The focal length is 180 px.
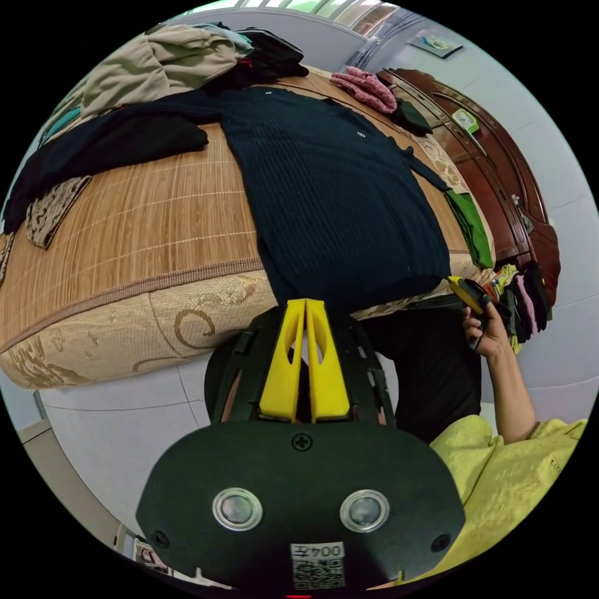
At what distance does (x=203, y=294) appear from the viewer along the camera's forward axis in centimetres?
20.3

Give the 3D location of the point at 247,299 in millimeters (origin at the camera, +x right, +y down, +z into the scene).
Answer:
(-72, -7, 227)

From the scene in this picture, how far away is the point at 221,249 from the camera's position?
8.49 inches

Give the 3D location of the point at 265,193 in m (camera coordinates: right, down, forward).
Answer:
(-0.057, -0.178, 0.245)

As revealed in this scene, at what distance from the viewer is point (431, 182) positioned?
0.608 meters

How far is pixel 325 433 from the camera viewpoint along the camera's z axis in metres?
0.048

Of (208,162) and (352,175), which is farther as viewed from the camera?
(352,175)

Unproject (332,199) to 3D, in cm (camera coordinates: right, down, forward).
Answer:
(6.0, -19.9, 29.5)

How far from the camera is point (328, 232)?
27.2 cm

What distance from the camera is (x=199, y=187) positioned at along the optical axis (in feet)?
0.709

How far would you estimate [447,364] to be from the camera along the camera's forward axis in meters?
0.400

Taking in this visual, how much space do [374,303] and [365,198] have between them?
23.3 centimetres

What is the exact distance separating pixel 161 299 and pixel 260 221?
0.172 m

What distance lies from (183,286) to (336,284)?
220mm

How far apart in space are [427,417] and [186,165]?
82.3cm

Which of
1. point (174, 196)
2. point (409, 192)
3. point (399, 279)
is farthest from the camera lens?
point (409, 192)

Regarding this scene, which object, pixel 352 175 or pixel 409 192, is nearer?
pixel 352 175

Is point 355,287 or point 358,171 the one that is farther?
point 358,171

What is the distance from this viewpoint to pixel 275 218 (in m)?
0.241

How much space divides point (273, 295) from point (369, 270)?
17.7 cm

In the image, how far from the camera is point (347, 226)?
290 millimetres

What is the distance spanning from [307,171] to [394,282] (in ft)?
0.914

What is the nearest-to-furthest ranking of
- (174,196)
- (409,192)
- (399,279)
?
(174,196)
(399,279)
(409,192)
